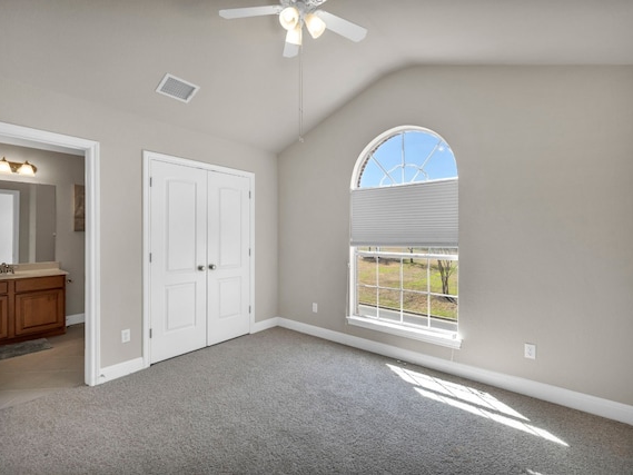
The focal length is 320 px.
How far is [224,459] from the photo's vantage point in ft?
6.28

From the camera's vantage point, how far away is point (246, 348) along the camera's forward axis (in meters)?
3.73

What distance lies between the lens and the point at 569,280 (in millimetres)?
2519

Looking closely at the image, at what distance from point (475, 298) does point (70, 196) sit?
5.54m

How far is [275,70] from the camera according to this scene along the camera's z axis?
309cm

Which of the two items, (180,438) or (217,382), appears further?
(217,382)

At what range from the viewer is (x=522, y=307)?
8.93ft

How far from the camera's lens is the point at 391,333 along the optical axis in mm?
3493

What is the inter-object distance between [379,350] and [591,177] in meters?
2.48

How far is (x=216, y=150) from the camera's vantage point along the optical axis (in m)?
3.84

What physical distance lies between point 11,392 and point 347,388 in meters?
2.84

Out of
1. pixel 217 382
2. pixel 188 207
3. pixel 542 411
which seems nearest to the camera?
pixel 542 411

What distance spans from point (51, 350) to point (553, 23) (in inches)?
217

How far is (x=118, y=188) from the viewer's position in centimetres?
302

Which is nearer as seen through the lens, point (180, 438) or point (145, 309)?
point (180, 438)

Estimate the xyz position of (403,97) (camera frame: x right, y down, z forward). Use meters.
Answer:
(0.92, -1.48, 3.40)

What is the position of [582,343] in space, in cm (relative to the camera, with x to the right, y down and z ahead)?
(205, 81, 247)

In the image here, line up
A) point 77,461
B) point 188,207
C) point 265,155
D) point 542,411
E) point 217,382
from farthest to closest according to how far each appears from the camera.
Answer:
point 265,155 > point 188,207 > point 217,382 > point 542,411 > point 77,461

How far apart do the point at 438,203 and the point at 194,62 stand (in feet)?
8.47

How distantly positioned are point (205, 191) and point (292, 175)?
1223mm

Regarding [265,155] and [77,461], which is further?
[265,155]

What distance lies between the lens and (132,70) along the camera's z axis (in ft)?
8.74

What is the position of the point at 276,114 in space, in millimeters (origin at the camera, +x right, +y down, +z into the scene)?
(-467, -1436, 3737)
